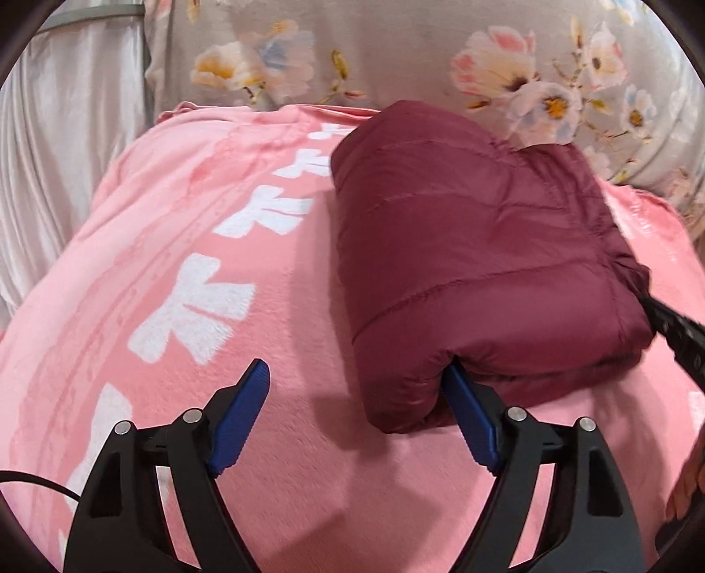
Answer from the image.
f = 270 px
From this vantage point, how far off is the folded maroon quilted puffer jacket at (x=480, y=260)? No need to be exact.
About 11cm
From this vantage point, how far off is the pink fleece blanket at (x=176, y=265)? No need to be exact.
About 22cm
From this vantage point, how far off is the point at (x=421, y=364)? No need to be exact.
About 10cm
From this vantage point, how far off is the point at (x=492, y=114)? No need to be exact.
About 43cm
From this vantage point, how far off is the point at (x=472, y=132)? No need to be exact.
About 19cm
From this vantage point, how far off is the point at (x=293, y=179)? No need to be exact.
About 35cm
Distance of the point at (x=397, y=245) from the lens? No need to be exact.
About 13cm
